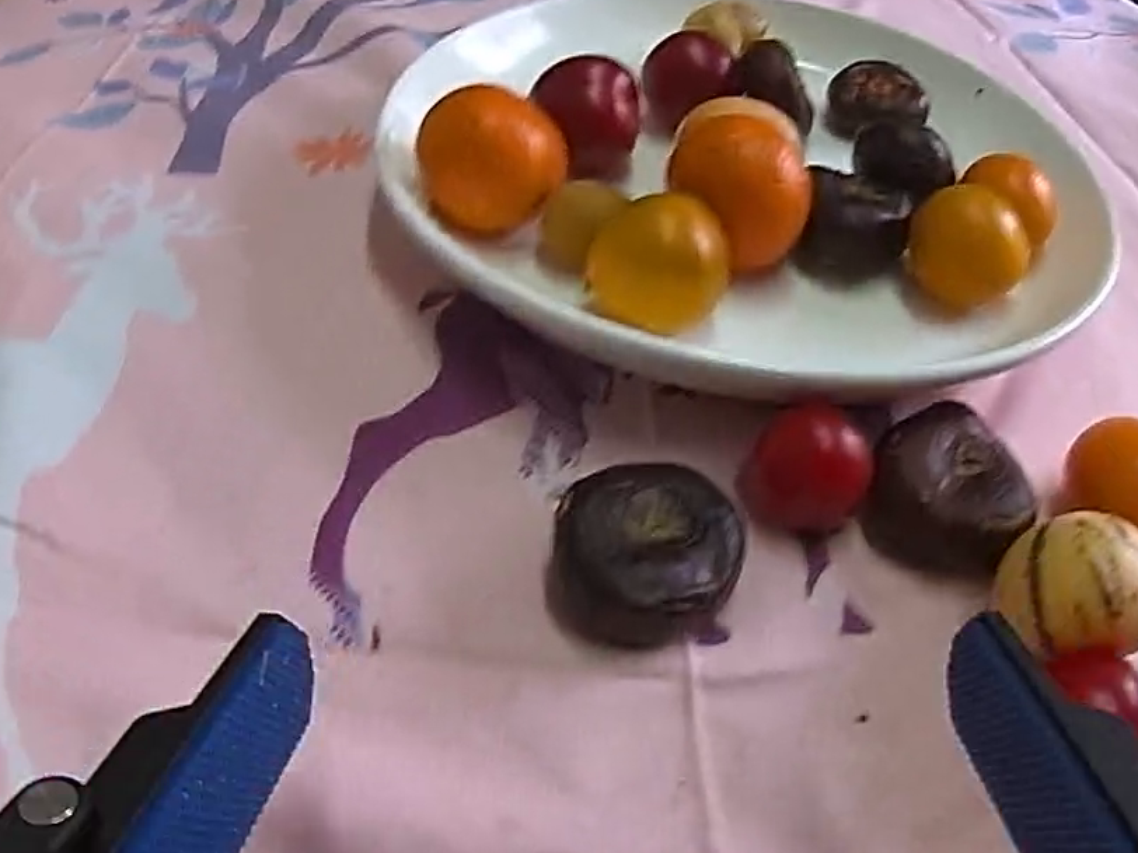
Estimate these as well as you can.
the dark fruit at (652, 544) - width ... 4.1 cm
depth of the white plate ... 24.6 cm
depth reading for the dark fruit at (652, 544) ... 17.7 cm
